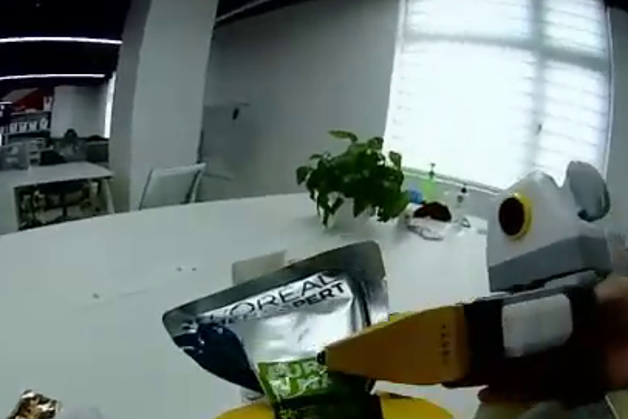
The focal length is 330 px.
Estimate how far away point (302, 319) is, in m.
0.125
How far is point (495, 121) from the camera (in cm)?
204.5
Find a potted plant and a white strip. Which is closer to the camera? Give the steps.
Potted plant: pixel (362, 178), depth: about 100.7 cm
White strip: pixel (90, 76), depth: about 458.4 cm
Comparison: 100.7 < 458.4
Closer to the camera: potted plant
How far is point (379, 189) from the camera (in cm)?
102.5
